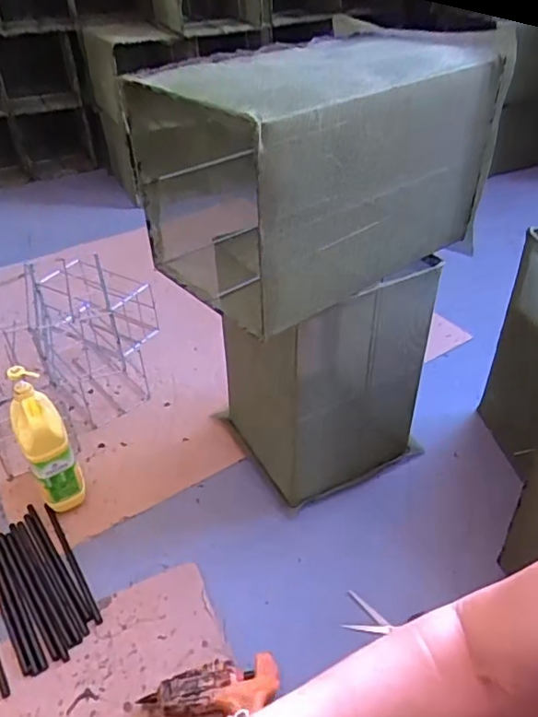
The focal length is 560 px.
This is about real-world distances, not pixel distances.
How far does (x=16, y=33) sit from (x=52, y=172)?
2.160 ft

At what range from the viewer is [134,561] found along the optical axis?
91.9 centimetres

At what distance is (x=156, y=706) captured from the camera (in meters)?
0.74

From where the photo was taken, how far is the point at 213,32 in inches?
62.85

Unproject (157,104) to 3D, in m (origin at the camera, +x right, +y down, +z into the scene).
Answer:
(-0.136, -0.309, 0.683)

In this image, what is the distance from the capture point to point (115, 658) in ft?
2.64

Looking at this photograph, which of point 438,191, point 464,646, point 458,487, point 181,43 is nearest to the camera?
point 464,646

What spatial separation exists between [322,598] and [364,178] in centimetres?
61.9

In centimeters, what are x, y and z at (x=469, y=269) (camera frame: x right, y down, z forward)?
(49.5, -22.0, 138.6)

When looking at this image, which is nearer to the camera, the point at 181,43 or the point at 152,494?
the point at 152,494

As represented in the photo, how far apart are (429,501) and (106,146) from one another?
185.3 cm

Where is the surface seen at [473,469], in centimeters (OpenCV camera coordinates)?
(39.3, 21.3, 107.6)

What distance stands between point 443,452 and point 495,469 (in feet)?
0.34

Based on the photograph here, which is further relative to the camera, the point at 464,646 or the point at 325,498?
the point at 325,498

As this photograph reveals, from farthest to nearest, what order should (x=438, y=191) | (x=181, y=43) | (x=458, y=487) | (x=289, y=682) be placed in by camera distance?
(x=181, y=43) > (x=458, y=487) > (x=438, y=191) > (x=289, y=682)

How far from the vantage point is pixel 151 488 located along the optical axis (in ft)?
3.47

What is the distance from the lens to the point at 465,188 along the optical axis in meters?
0.87

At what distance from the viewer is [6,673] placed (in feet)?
2.60

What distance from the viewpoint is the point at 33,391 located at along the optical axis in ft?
3.11

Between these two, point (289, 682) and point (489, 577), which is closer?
point (289, 682)

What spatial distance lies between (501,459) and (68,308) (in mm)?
984

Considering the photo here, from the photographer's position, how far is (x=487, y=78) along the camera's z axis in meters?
0.75

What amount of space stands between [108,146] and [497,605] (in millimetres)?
2224
